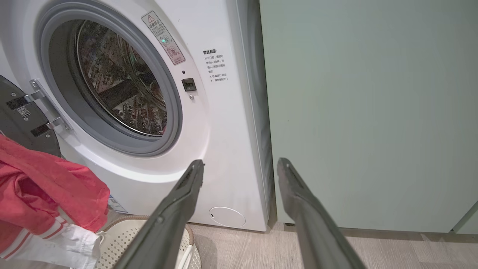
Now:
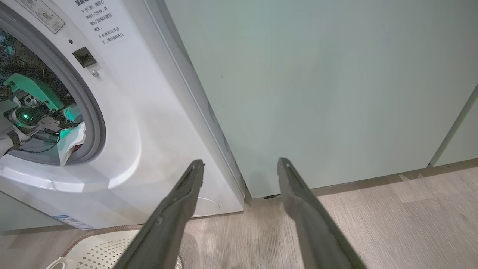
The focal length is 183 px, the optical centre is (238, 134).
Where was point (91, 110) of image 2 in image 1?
[175, 120]
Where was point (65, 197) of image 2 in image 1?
[119, 180]
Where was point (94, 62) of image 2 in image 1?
[194, 89]
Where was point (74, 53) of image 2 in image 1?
[182, 80]
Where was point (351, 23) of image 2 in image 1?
[399, 102]
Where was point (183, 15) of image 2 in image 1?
[273, 75]
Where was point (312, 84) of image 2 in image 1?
[357, 138]
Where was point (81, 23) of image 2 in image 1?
[200, 64]
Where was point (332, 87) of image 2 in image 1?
[374, 145]
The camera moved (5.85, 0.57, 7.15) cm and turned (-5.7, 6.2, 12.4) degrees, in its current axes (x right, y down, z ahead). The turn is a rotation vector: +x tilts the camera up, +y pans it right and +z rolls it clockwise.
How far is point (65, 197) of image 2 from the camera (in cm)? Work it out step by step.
Same point in image 1: (119, 180)
Lens distortion: too large to triangulate
Estimated depth ≈ 44.3 cm
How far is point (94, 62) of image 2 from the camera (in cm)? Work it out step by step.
Same point in image 1: (194, 89)
Lens distortion: too large to triangulate
Estimated depth ≈ 23.0 cm
